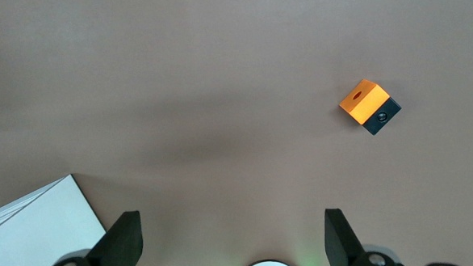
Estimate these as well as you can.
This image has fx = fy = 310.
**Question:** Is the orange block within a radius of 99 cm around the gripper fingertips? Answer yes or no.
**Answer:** yes

